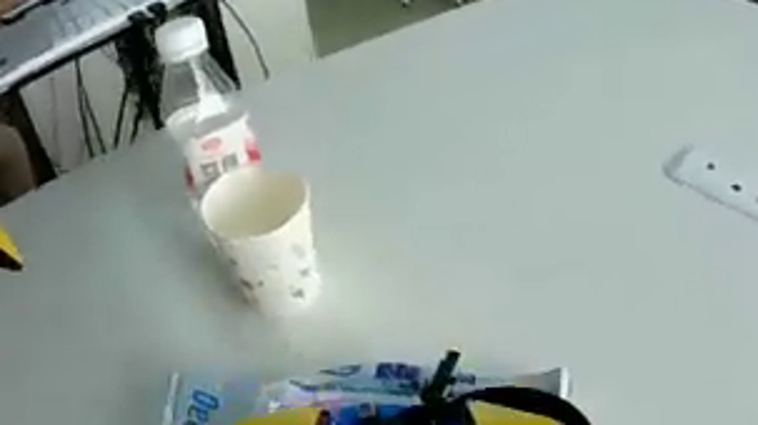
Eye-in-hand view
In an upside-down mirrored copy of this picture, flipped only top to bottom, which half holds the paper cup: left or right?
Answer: left
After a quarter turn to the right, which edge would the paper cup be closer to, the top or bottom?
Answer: top
